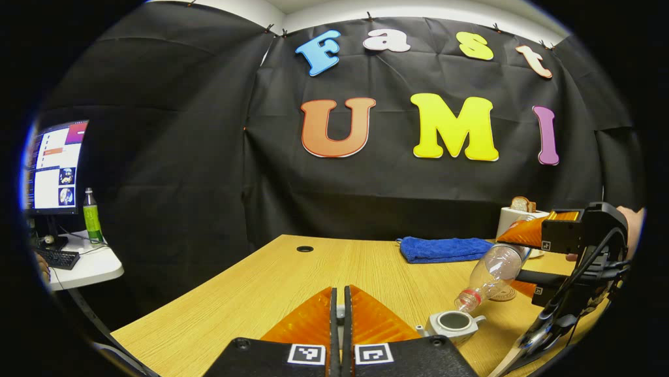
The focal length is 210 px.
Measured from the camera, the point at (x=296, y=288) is 14.4 inches away.
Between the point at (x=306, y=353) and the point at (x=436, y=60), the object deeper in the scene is the point at (x=436, y=60).
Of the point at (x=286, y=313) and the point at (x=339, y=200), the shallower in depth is the point at (x=286, y=313).
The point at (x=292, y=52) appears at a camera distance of 35.6 inches.
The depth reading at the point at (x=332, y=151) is 31.8 inches.
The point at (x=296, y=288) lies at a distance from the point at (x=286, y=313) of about 3.6 inches.
